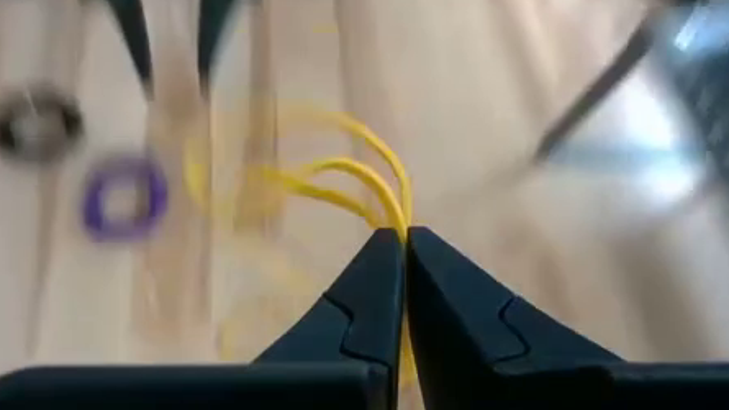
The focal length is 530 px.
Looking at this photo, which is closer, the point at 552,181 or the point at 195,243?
the point at 195,243

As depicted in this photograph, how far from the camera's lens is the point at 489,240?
0.359 meters

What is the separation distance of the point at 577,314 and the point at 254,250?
208 mm

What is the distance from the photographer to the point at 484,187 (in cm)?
37.8

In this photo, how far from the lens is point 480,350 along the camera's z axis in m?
0.063

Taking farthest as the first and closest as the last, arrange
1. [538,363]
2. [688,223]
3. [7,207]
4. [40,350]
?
[688,223] → [7,207] → [40,350] → [538,363]

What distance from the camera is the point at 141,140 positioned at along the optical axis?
0.342 meters

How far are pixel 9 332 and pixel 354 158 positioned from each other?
221mm

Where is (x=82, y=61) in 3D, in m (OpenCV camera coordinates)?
(-0.194, -0.099, 0.360)

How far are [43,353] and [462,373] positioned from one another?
0.277 m

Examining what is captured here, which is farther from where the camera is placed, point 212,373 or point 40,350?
point 40,350

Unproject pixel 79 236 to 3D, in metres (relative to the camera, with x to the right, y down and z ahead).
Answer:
(-0.164, 0.018, 0.306)

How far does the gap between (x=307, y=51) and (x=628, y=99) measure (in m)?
0.274

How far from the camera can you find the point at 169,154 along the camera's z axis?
13.44 inches

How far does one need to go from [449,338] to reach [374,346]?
0.016 m

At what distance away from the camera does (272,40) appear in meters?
0.402

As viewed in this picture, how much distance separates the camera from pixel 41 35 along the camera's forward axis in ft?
1.191

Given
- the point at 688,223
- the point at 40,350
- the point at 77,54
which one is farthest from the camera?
the point at 688,223

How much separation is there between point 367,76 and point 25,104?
0.763 feet

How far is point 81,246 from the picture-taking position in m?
0.304

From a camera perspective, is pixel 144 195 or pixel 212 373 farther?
pixel 144 195

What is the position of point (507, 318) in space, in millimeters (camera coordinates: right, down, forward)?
(18, 14, 70)

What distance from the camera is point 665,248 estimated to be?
0.385m
